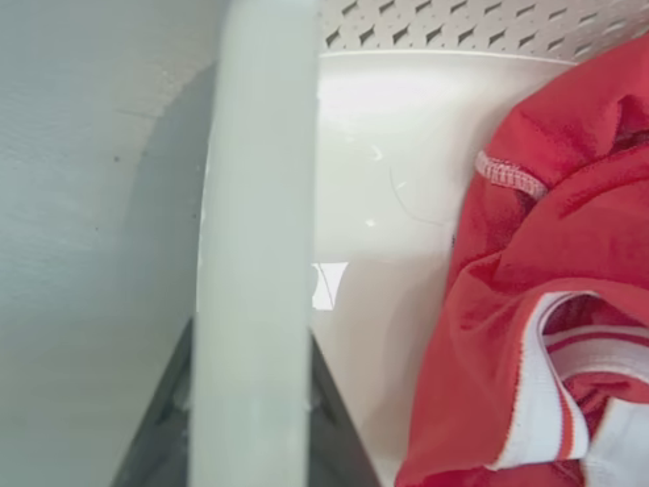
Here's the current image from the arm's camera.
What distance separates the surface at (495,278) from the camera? Approx. 21.4 cm.
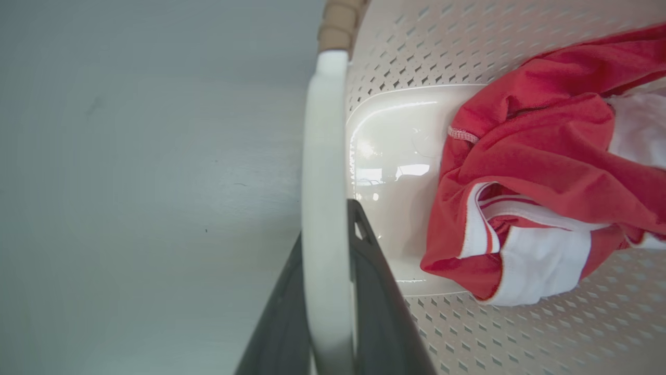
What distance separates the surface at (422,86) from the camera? Approx. 20.0 cm.
